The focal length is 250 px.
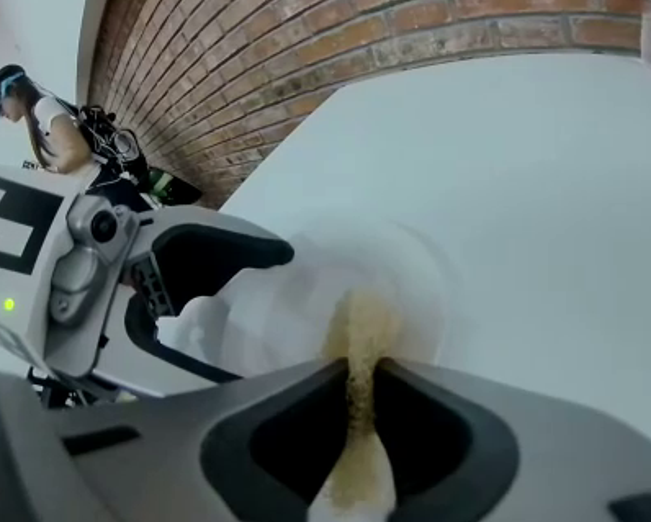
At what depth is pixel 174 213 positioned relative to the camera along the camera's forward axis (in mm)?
161

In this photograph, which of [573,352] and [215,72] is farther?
[215,72]

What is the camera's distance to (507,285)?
11.3 centimetres

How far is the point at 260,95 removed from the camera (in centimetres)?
63.8

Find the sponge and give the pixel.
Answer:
[359,352]

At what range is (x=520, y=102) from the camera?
19.0 centimetres

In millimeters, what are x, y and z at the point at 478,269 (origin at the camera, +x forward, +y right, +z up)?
(127, 88, -6)

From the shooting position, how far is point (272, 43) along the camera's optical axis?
47.6 cm

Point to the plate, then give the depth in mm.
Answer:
(408, 261), 154 mm

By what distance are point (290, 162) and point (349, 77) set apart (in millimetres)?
318

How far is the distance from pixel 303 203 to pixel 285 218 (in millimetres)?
24

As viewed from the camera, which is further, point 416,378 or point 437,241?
point 437,241

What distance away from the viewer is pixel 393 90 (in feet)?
1.156

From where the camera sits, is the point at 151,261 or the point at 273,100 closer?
the point at 151,261

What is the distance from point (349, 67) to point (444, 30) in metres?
0.219

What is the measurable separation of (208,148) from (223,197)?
41.3 cm

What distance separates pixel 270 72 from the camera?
55.5cm

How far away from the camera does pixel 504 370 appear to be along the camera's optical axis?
9.3 cm

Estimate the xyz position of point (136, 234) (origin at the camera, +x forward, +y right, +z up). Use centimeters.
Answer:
(14.6, -12.5, 1.5)
